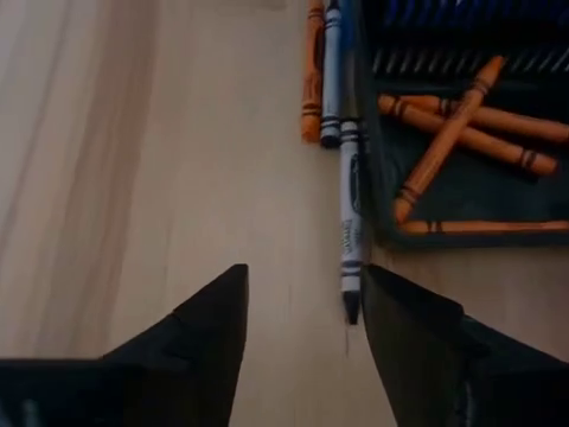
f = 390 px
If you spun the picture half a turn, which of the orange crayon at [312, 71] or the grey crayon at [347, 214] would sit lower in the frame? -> The orange crayon.
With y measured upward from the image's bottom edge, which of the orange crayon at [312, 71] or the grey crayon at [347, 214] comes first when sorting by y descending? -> The orange crayon.
